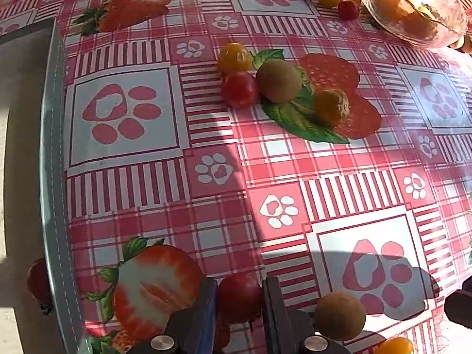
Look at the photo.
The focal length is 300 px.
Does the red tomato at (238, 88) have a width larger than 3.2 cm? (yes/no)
no
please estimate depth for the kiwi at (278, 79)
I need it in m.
0.160 m
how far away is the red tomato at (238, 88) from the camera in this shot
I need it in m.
0.159 m
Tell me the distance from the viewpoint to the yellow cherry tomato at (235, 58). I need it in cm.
16.6 cm
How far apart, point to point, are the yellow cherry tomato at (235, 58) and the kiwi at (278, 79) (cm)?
3.1 cm
